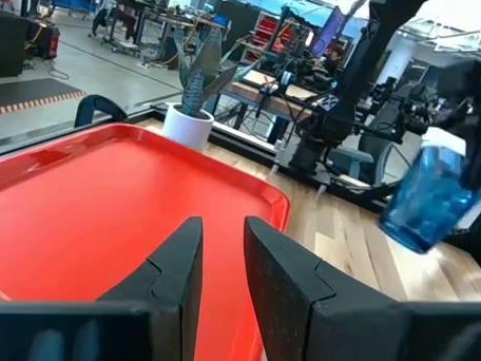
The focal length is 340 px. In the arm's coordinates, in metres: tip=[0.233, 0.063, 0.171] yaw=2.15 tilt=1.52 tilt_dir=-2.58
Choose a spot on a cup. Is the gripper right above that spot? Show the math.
Cup: at (430, 203)
Where the gripper would land: below the image
Gap right in the image ≈ 0.296 m
Gap up in the image ≈ 0.266 m
Image right, in the arm's axes = (cos(yaw), sin(yaw)) = (cos(2.15), sin(2.15)) = (-0.547, 0.837)
Image up, in the arm's axes = (-sin(yaw), cos(yaw)) = (-0.837, -0.547)
Move = gap right * image right + gap up * image up = 0.296 * (-0.547, 0.837) + 0.266 * (-0.837, -0.547) = (-0.385, 0.102) m
New position = tip + move = (0.233, 0.063) + (-0.385, 0.102) = (-0.152, 0.165) m
Length of the move = sqrt((-0.385)^2 + 0.102^2) = 0.398 m
Lined up (within 0.02 m)? 0.398 >= 0.02, so no
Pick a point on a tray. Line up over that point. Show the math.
Tray: at (49, 220)
Where the gripper would land: below the image
Gap right in the image ≈ -0.126 m
Gap up in the image ≈ 0.233 m
Image right, in the arm's axes = (cos(yaw), sin(yaw)) = (cos(2.15), sin(2.15)) = (-0.547, 0.837)
Image up, in the arm's axes = (-sin(yaw), cos(yaw)) = (-0.837, -0.547)
Move = gap right * image right + gap up * image up = -0.126 * (-0.547, 0.837) + 0.233 * (-0.837, -0.547) = (-0.126, -0.233) m
New position = tip + move = (0.233, 0.063) + (-0.126, -0.233) = (0.107, -0.170) m
Length of the move = sqrt((-0.126)^2 + (-0.233)^2) = 0.265 m
Lined up before the move (within 0.02 m)? 0.265 >= 0.02, so no
